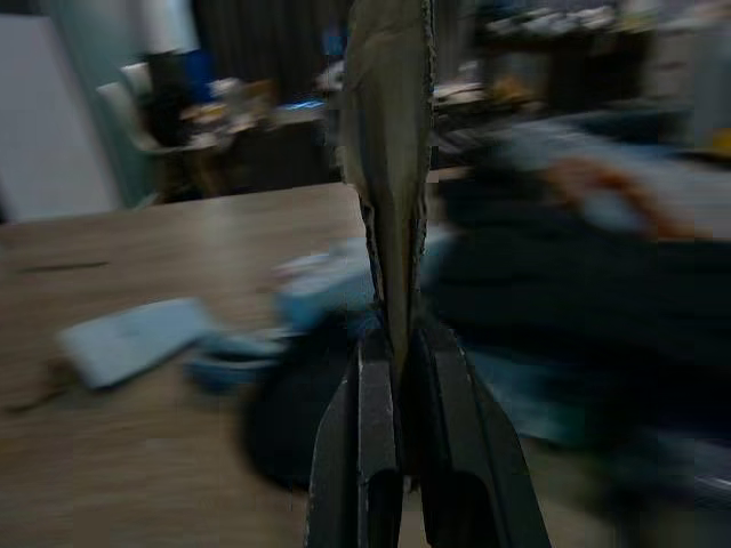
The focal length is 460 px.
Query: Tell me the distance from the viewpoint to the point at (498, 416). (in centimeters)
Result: Somewhere near 8 centimeters.
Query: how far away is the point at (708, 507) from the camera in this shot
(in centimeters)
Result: Around 17 centimeters.
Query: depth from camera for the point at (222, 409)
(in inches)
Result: It's roughly 10 inches from the lens.
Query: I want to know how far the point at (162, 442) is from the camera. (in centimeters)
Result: I'd estimate 24 centimeters.
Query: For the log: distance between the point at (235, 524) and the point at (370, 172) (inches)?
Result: Around 7 inches, point to point.
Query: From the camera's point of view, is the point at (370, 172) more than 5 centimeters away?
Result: Yes
